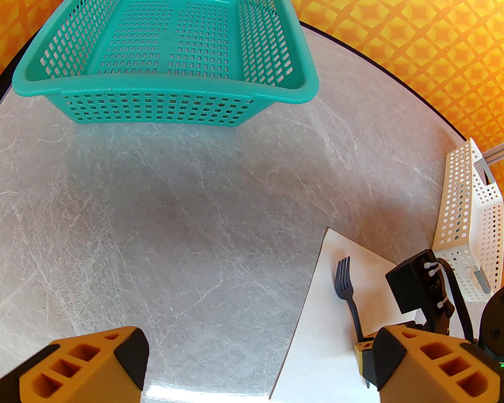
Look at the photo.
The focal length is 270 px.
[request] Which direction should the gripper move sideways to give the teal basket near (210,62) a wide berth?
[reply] Right
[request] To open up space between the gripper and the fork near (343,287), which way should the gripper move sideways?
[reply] Left
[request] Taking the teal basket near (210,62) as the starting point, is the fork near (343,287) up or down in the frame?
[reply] Down
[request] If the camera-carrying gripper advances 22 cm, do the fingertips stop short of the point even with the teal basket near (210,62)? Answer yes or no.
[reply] Yes
